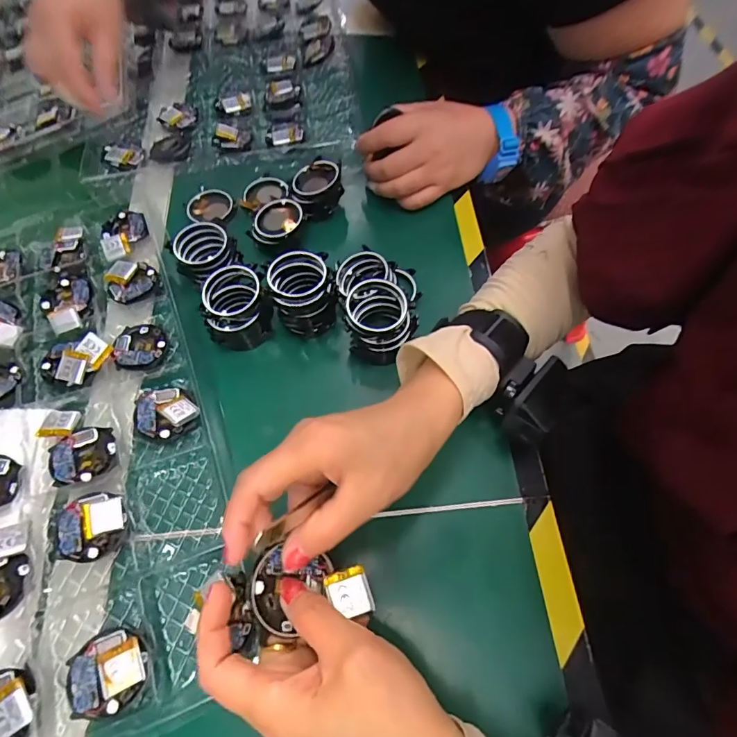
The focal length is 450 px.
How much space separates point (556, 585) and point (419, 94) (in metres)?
0.68

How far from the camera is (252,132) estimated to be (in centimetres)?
48.3

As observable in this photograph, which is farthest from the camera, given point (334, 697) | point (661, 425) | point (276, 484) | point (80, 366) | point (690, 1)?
point (690, 1)

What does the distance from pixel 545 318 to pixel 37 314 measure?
408 millimetres

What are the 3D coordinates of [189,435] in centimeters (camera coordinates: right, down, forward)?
(-13.2, 4.9, 33.2)

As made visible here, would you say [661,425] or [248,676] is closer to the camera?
[248,676]

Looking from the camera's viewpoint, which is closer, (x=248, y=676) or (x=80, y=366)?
(x=248, y=676)

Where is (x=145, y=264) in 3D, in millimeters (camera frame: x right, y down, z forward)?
(-199, -93, 402)

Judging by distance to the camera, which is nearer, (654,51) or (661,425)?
(661,425)

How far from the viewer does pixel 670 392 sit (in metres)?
0.28

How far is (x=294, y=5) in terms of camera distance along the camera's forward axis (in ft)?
1.96

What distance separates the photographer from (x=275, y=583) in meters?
0.23

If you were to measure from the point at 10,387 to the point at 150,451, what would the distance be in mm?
118

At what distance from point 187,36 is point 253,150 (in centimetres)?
25.6

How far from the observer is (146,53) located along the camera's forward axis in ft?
1.83

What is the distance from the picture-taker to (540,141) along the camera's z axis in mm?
442

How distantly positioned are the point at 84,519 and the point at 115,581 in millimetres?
45

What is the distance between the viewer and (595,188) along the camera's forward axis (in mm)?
265

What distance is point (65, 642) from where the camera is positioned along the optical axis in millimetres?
263

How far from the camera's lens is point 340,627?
0.672ft

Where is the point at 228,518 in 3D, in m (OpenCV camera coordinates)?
(-0.069, 0.073, 0.221)

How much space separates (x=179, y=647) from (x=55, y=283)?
317mm

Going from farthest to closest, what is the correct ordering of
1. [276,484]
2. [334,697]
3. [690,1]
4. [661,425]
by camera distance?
[690,1]
[661,425]
[276,484]
[334,697]
